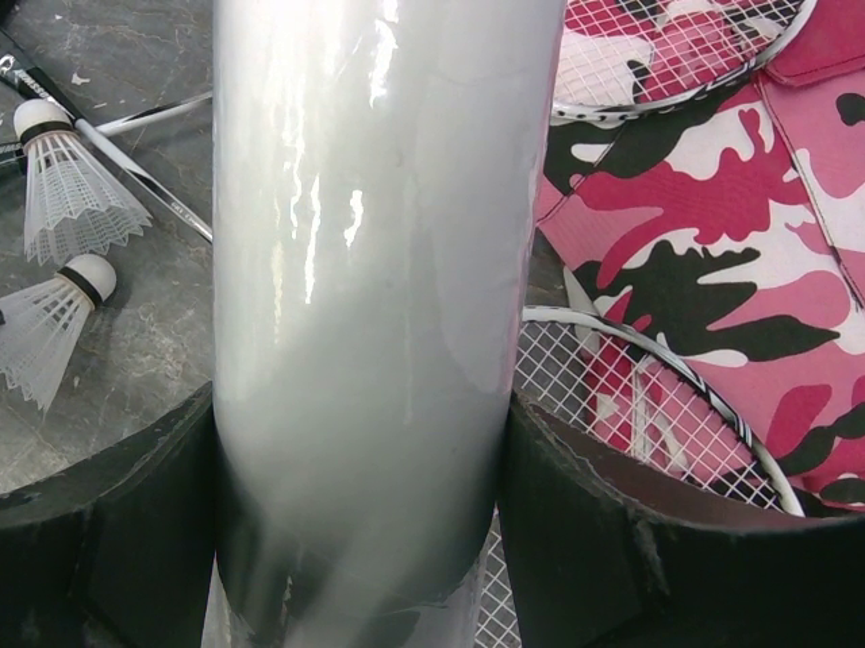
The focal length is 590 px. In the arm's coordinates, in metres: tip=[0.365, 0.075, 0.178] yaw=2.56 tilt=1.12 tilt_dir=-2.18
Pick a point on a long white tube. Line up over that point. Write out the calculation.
Long white tube: at (384, 93)
Spot straight below the gripper: (361, 391)
Gap right in the picture ≈ -0.001 m
Gap up in the picture ≈ 0.036 m
Picture right, in the arm's axes = (cos(yaw), sin(yaw)) = (cos(2.56), sin(2.56)) = (-0.836, 0.549)
Picture up, in the arm's axes = (-sin(yaw), cos(yaw)) = (-0.549, -0.836)
Move = gap right × picture right + gap up × picture up = -0.001 × (-0.836, 0.549) + 0.036 × (-0.549, -0.836) = (-0.019, -0.031) m
New position = tip + move = (0.365, 0.075) + (-0.019, -0.031) = (0.346, 0.044) m
Distance to move = √((-0.019)² + (-0.031)²) = 0.036 m
Lined up before the move (within 0.02 m)? 0.036 ≥ 0.02, so no
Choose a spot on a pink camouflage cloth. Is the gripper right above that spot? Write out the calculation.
Pink camouflage cloth: at (742, 215)
Spot straight below the gripper: (361, 391)
Gap right in the picture ≈ 0.208 m
Gap up in the picture ≈ 0.112 m
Picture right, in the arm's axes = (cos(yaw), sin(yaw)) = (cos(2.56), sin(2.56)) = (-0.836, 0.549)
Picture up, in the arm's axes = (-sin(yaw), cos(yaw)) = (-0.549, -0.836)
Move = gap right × picture right + gap up × picture up = 0.208 × (-0.836, 0.549) + 0.112 × (-0.549, -0.836) = (-0.235, 0.021) m
New position = tip + move = (0.365, 0.075) + (-0.235, 0.021) = (0.130, 0.096) m
Distance to move = √((-0.235)² + 0.021²) = 0.236 m
Lined up (within 0.02 m)? 0.236 ≥ 0.02, so no
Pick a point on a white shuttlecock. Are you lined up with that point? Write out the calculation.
White shuttlecock: at (30, 344)
Spot straight below the gripper: (361, 391)
Gap right in the picture ≈ -0.170 m
Gap up in the picture ≈ 0.042 m
Picture right, in the arm's axes = (cos(yaw), sin(yaw)) = (cos(2.56), sin(2.56)) = (-0.836, 0.549)
Picture up, in the arm's axes = (-sin(yaw), cos(yaw)) = (-0.549, -0.836)
Move = gap right × picture right + gap up × picture up = -0.170 × (-0.836, 0.549) + 0.042 × (-0.549, -0.836) = (0.119, -0.128) m
New position = tip + move = (0.365, 0.075) + (0.119, -0.128) = (0.484, -0.053) m
Distance to move = √(0.119² + (-0.128)²) = 0.175 m
Lined up (within 0.02 m)? 0.175 ≥ 0.02, so no
